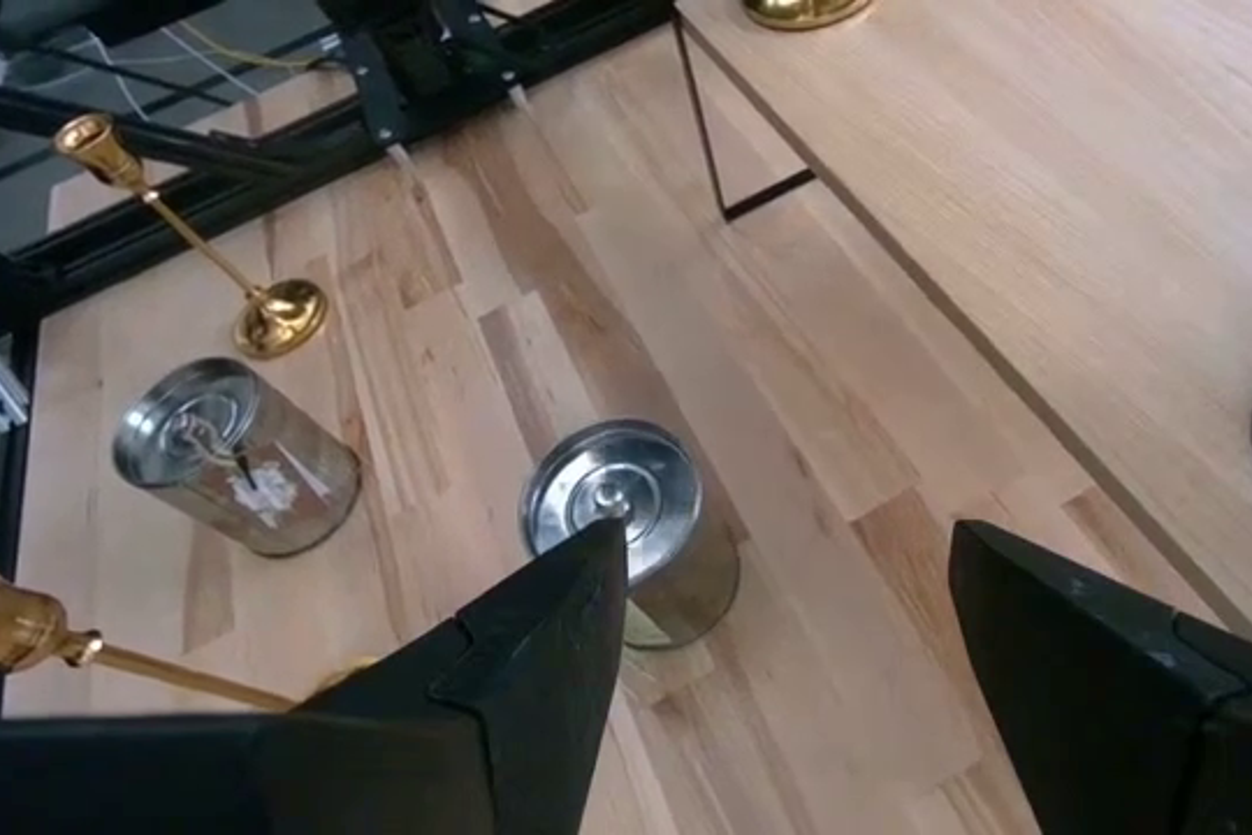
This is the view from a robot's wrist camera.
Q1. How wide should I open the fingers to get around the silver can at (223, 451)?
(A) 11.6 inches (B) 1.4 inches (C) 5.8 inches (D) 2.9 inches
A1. (D)

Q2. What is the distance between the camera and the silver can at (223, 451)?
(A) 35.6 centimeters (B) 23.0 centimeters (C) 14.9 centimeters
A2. (A)

